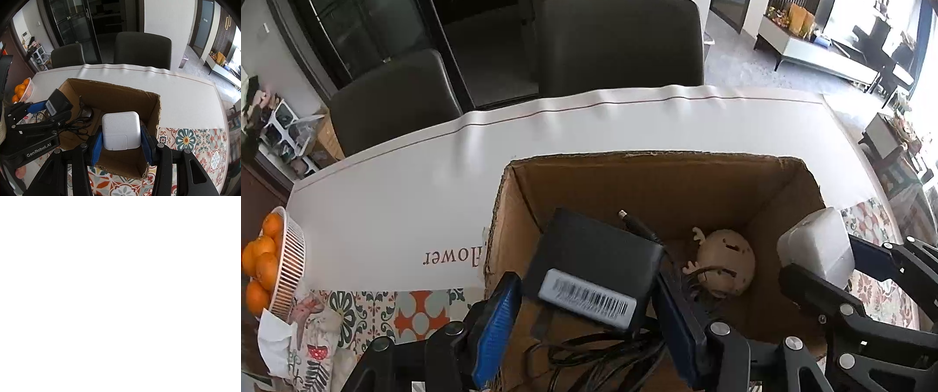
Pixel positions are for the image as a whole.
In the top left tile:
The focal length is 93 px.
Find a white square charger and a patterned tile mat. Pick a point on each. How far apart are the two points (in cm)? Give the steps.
White square charger: pixel (121, 129), depth ≈ 10.0 cm
Patterned tile mat: pixel (195, 140), depth ≈ 23.8 cm
Difference across the image ≈ 29.1 cm
Depth difference = 23.8 - 10.0 = 13.8 cm
Straight-line distance = √(difference across the image² + depth difference²) = √(29.1² + 13.8²) = 32.2 cm
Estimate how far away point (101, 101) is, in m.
0.250
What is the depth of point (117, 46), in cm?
53.0
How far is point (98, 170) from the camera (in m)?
0.229
